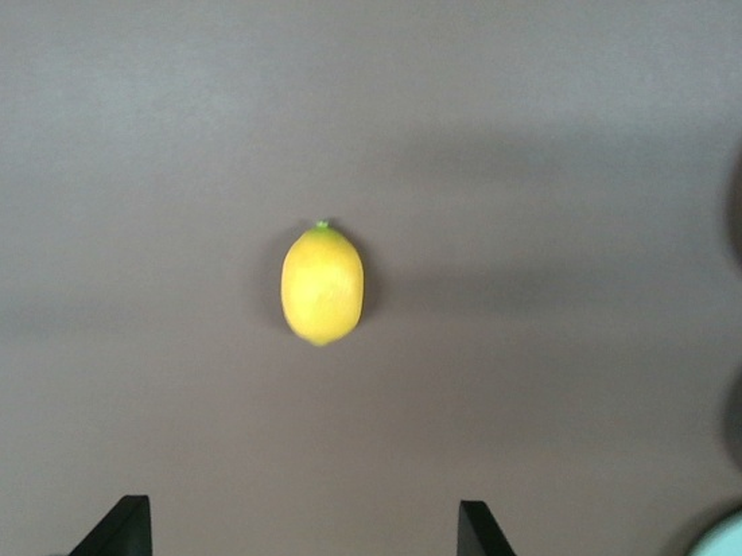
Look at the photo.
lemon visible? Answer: yes
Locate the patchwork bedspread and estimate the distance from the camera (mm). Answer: not in the image
